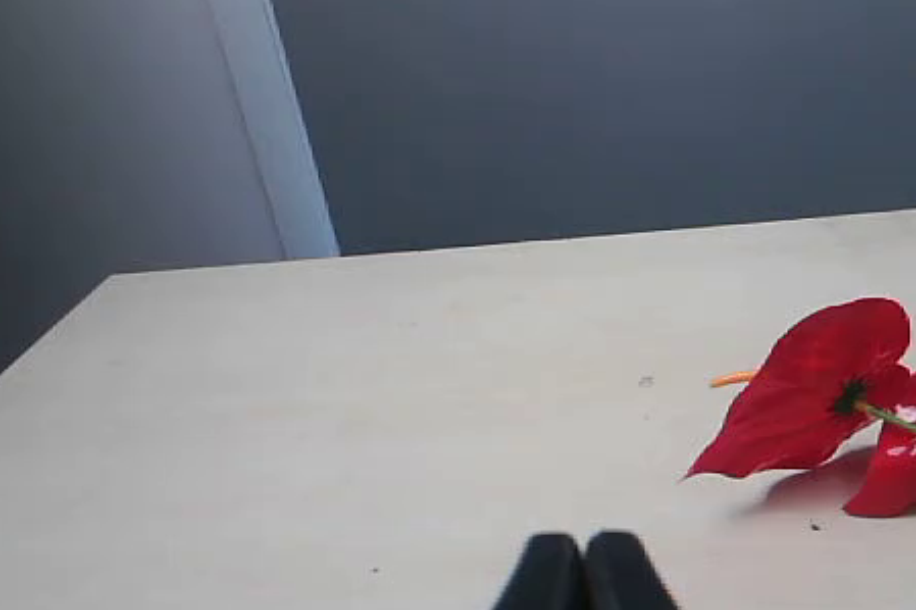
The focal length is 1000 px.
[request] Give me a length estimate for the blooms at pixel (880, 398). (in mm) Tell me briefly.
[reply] Somewhere around 104mm.
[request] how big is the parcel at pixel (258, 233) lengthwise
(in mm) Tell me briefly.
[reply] I don't see any parcel in this image.
